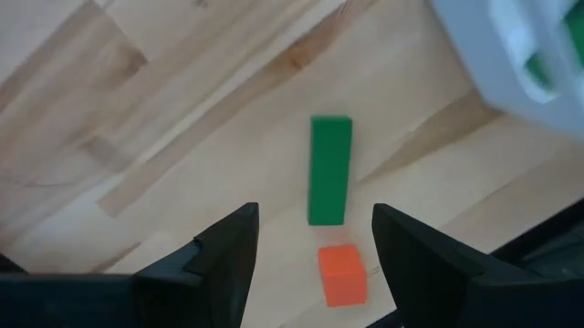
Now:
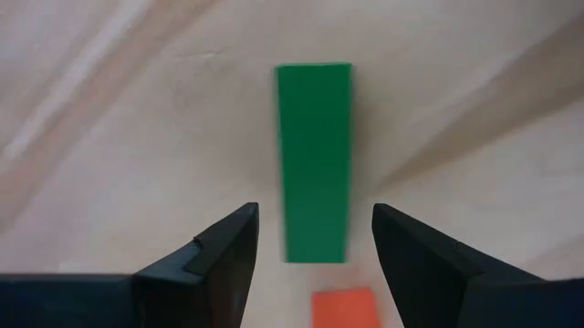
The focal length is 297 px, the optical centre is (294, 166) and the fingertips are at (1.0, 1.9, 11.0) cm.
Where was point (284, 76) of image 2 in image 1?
[316, 126]
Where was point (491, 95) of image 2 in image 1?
[426, 129]
